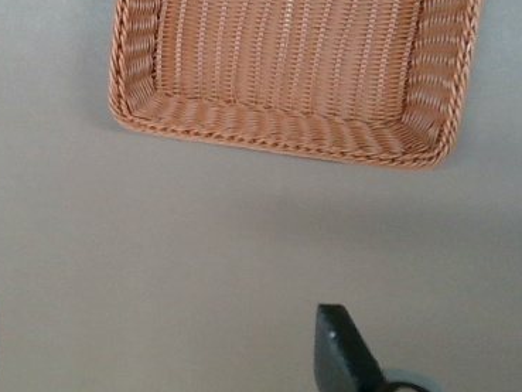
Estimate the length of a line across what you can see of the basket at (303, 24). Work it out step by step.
Physical size ≈ 34.4 cm
Opposite edges: (118, 1), (473, 46)
Size in the image = √((473 − 118)² + (46 − 1)²) = 358 px
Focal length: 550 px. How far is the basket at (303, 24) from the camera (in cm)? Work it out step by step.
Distance from the camera = focal length × physical size / size in the image = 550 × 34.4 / 358 = 52.8 cm
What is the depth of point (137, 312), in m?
0.642
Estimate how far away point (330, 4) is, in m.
0.581
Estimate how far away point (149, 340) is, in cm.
64.5
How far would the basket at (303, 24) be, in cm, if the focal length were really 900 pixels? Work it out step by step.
Distance from the camera = focal length × physical size / size in the image = 900 × 34.4 / 358 = 86.5 cm
